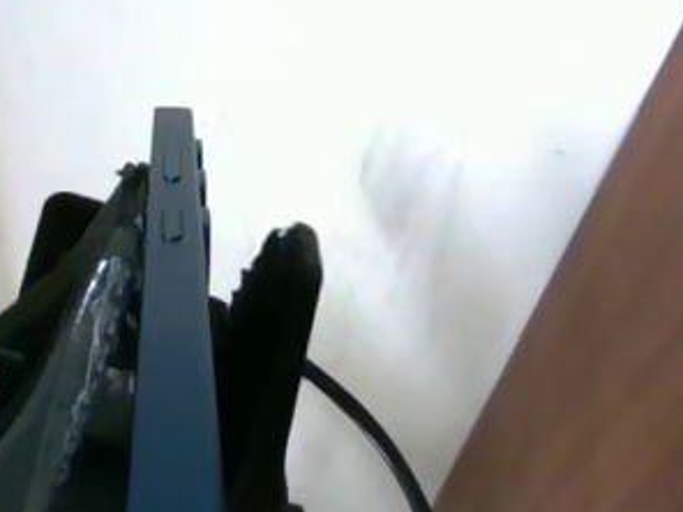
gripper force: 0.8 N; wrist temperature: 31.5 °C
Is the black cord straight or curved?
Curved
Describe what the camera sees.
A slim grey-blue object with two small U-shaped marks stands out on the left, next to dark, rough-edged pieces and some clear, shiny material. Behind it is a bright white surface with faint smudges and a black cable. A brown, wood-like surface fills the right side.
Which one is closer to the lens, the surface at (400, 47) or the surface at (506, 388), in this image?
The surface at (400, 47).
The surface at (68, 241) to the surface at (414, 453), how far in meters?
Approximately 0.528 metres.
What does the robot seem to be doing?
It seems to be holding a slim grey-blue object between its dark gripper fingers, though the purpose isn't clear.
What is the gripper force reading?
0.8 N
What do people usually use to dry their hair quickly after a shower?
A hair dryer
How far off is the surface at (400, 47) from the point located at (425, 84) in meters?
Approximately 0.028 metres.
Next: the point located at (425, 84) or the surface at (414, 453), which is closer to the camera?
The point located at (425, 84).
